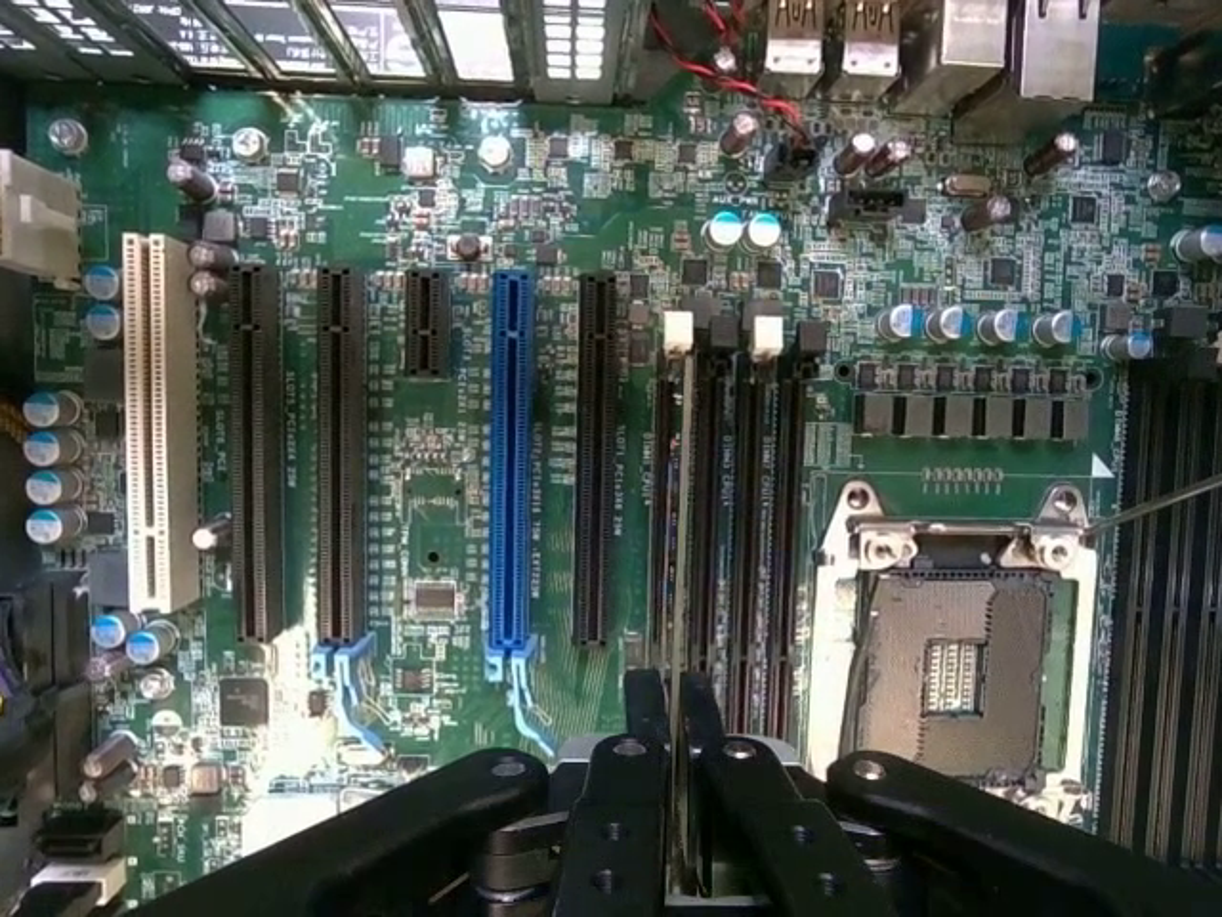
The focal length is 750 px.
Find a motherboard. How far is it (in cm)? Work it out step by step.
Position in the image: (489, 409)
Edges: (75, 493), (1118, 484)
Size in the image = sqrt((1118 - 75)^2 + (493 - 484)^2) = 1043 px
True size ≈ 26.4 cm
Distance = focal length * true size / size in the image = 750 * 26.4 / 1043 = 19.0 cm
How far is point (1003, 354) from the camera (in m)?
0.192
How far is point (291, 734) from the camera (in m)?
0.189
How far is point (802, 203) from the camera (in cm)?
18.7
